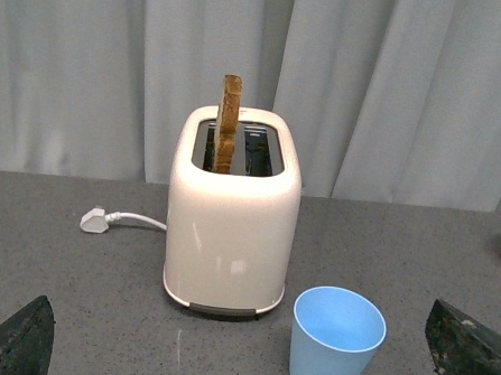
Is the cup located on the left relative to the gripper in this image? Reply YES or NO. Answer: NO
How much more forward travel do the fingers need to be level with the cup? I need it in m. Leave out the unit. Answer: 0.247
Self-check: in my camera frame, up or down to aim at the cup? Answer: down
